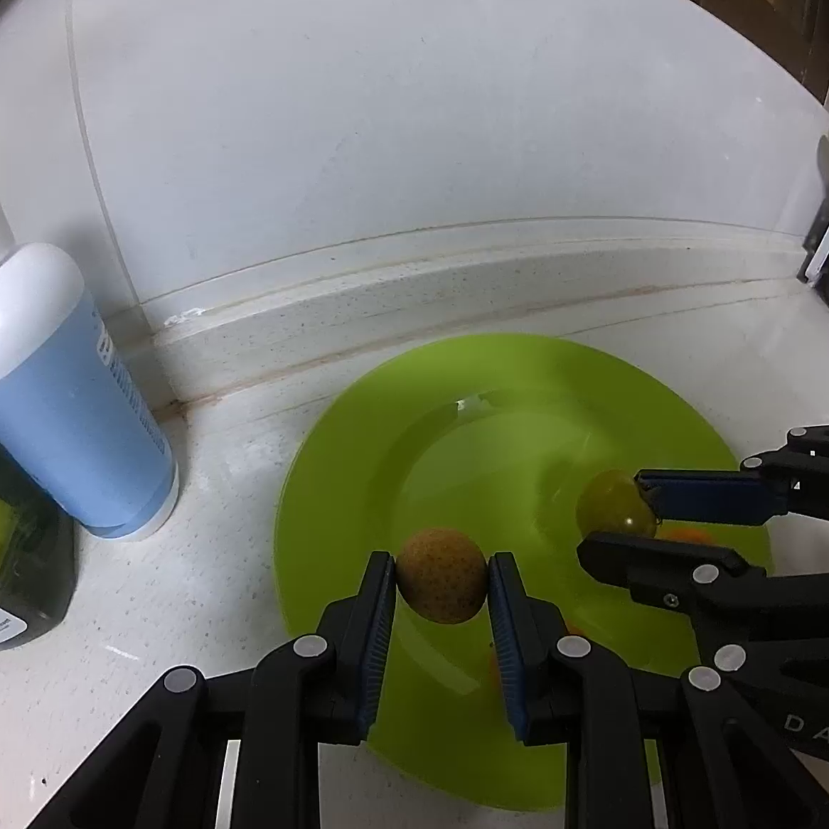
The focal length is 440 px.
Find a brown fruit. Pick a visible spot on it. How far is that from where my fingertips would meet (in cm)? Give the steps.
Where the fingertips would meet: at (439, 567), depth ~ 13.1 cm
Brown fruit: at (439, 562), depth ~ 11.1 cm
Forward = object depth - fingertip depth = 11.1 - 13.1 = -2.0 cm
Right of the fingertips ~ 0.0 cm
Down from the fingertips ~ -0.6 cm
Straight-line distance = sqrt(forward**2 + right**2 + down**2) = sqrt((-2.0)**2 + 0.0**2 + (-0.6)**2) = 2.1 cm
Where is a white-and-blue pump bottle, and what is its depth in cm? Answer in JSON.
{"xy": [92, 415], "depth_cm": 11.3}
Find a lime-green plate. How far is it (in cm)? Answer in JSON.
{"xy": [483, 437], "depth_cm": 20.6}
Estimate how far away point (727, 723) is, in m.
0.05
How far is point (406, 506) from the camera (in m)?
0.18
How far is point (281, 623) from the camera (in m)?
0.15
